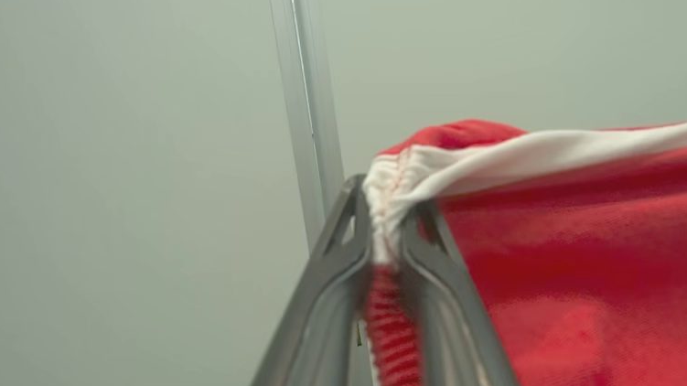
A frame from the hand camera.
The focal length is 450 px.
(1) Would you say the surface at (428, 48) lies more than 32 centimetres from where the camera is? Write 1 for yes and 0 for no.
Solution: 1
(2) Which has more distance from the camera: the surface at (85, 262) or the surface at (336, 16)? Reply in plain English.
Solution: Between the surface at (85, 262) and the surface at (336, 16), the one that lies farther from the camera is the surface at (336, 16).
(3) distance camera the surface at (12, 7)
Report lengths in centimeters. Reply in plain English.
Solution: By my estimate, the surface at (12, 7) is 51.2 centimetres from the camera.
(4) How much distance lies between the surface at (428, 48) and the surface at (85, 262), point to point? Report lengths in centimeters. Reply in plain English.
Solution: The 3D distance between the surface at (428, 48) and the surface at (85, 262) comes to 57.6 centimetres.
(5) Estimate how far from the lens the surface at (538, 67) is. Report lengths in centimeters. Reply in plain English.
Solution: In this image, the depth of the surface at (538, 67) is roughly 78.2 centimetres.
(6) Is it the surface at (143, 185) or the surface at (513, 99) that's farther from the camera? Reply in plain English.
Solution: Between the surface at (143, 185) and the surface at (513, 99), the object deeper in the scene is the surface at (513, 99).
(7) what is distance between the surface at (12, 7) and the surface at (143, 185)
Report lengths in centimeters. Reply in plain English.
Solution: Straight-line distance, the surface at (12, 7) to the surface at (143, 185): 25.0 centimetres.
